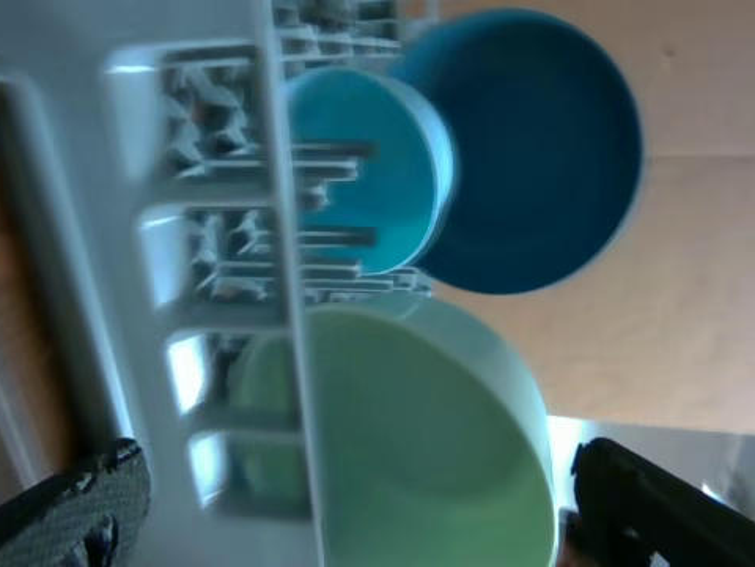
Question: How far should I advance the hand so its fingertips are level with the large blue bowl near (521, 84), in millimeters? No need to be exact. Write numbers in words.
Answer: Three hundred twenty-three millimetres.

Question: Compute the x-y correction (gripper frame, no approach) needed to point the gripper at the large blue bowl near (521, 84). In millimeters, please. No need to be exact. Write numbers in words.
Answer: Right by one hundred seventeen millimetres, then up by forty millimetres.

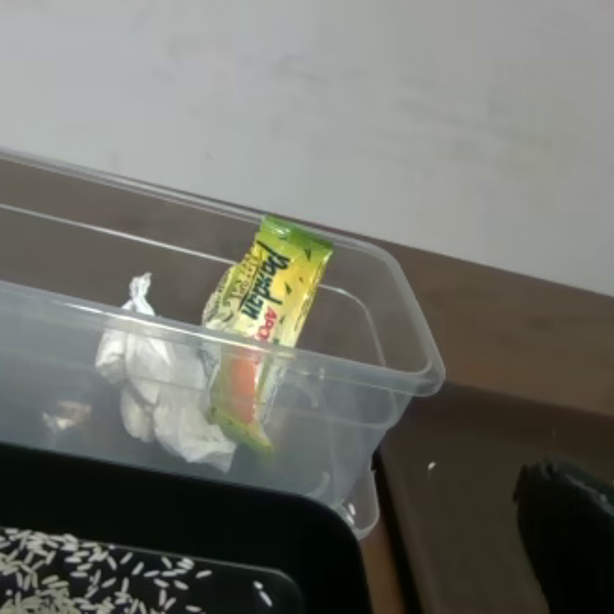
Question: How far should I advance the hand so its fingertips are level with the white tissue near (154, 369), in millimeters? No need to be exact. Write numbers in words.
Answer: One hundred thirty-six millimetres.

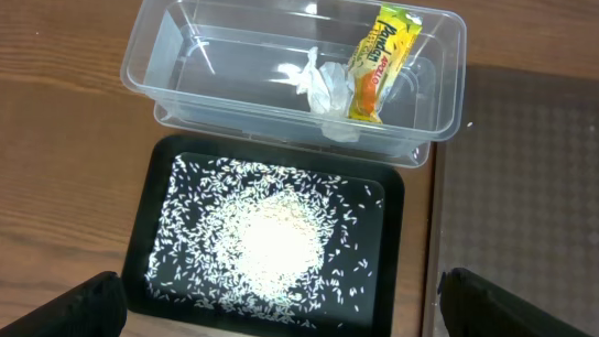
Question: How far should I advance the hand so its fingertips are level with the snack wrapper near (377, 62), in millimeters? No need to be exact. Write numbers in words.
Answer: Three hundred eighteen millimetres.

